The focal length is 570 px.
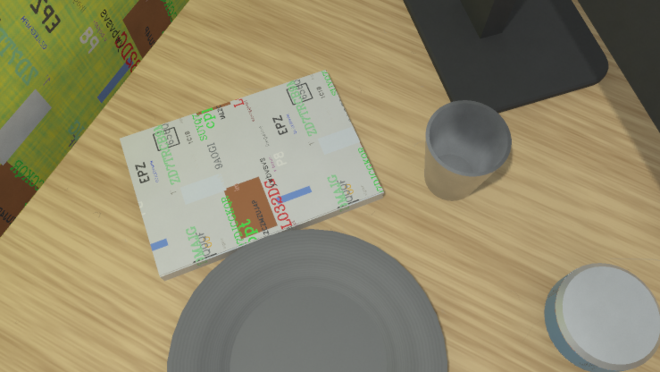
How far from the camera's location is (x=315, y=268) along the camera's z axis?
48.6 cm

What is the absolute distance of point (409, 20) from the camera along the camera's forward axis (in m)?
0.60

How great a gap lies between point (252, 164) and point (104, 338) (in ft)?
0.63

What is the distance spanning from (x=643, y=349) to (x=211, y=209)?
369 millimetres

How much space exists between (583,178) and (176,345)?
392mm

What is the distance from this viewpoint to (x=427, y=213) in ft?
1.69

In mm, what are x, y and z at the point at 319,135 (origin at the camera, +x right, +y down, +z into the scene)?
(-10, -47, 531)

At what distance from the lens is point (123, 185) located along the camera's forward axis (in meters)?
0.53

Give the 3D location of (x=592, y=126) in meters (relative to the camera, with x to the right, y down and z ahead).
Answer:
(0.257, -0.058, 0.550)

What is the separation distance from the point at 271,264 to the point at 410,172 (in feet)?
0.51

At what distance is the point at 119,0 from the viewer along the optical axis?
23.04 inches

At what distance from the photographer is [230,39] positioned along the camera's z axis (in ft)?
1.94

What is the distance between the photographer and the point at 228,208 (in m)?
0.50

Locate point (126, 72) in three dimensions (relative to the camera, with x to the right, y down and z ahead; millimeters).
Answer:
(-231, -128, 650)

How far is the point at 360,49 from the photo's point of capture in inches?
23.11

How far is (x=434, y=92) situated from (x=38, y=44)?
370mm

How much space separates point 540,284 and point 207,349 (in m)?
0.29

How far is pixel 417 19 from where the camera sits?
1.935ft
